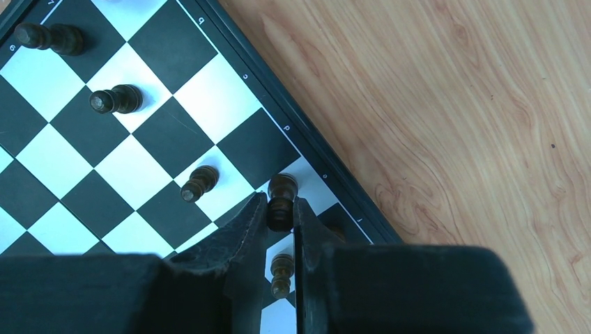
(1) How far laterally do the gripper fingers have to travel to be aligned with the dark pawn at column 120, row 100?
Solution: 81 mm left
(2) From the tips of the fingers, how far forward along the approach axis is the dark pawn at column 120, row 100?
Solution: 39 mm
